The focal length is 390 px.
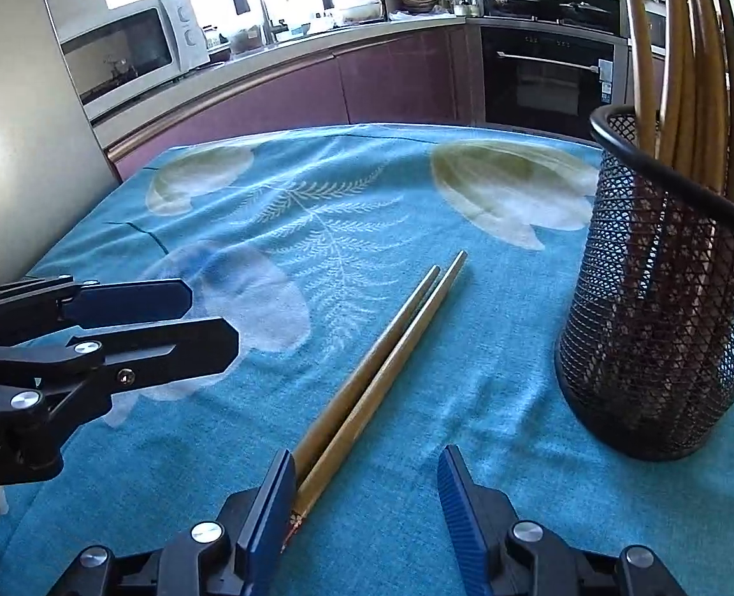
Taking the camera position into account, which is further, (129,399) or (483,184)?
(483,184)

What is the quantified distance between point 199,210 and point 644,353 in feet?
1.015

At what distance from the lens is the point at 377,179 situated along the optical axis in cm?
27.2

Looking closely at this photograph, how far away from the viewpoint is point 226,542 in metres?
0.067

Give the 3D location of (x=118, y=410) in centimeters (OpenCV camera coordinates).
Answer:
(-12.2, 5.0, 15.8)

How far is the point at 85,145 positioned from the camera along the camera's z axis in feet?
1.317

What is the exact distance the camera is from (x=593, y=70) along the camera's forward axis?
164.9cm

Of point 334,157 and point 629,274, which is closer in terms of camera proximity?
point 629,274

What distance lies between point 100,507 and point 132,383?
0.083m

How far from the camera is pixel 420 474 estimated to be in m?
0.119

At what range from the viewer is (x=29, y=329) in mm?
117

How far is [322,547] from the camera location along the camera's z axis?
104 mm

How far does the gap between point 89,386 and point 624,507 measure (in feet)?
0.541

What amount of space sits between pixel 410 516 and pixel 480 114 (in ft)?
8.250

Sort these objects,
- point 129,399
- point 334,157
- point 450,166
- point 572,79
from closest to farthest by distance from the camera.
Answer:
1. point 129,399
2. point 450,166
3. point 334,157
4. point 572,79

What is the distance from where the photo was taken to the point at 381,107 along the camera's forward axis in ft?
4.235

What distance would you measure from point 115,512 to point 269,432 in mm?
78

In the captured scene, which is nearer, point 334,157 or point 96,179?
point 334,157

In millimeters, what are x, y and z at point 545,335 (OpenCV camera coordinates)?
(76, 14, 154)

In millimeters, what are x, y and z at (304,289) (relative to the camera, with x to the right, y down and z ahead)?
(-32, -5, 199)

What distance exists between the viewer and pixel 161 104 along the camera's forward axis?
22.75 inches

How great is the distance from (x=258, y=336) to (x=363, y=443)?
0.077m

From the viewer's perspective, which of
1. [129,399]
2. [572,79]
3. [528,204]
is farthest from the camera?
[572,79]
